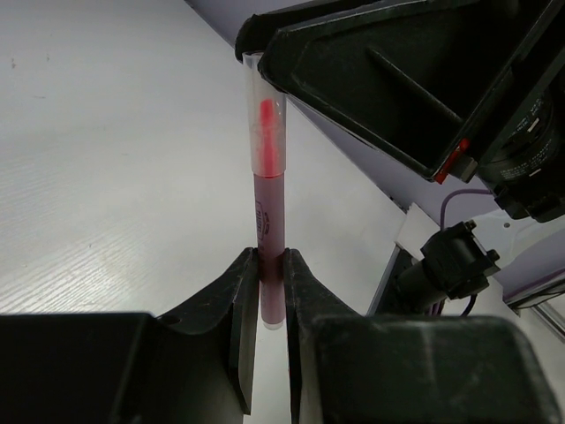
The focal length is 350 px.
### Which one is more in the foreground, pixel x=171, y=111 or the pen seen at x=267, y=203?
the pen seen at x=267, y=203

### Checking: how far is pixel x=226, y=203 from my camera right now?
about 443 mm

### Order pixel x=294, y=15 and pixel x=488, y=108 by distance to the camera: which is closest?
pixel x=294, y=15

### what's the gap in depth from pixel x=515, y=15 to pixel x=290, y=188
about 427 mm

